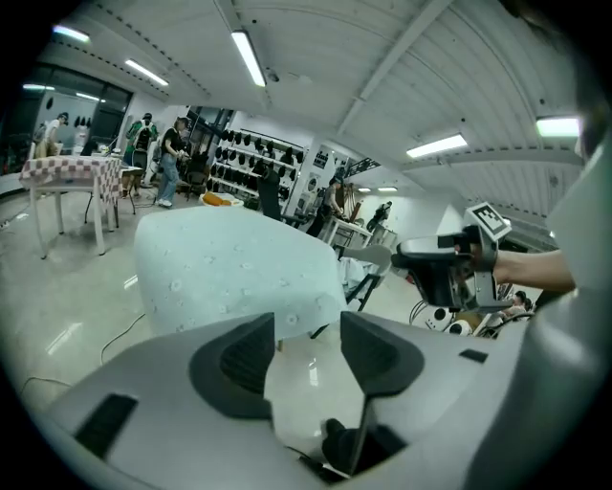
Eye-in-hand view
the surface at [310, 272] distance to camera (centimetres) = 38.9
the surface at [425, 263] z distance from camera (centimetres) = 16.2
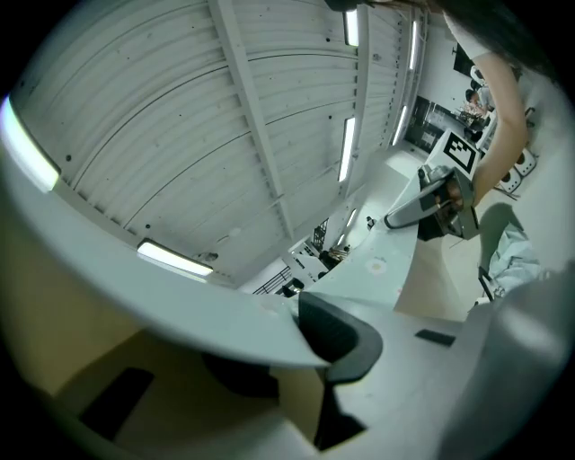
the surface at [289, 140] distance to camera (centimetres) = 168.7
the surface at [243, 164] z distance from camera (centimetres) = 155.7
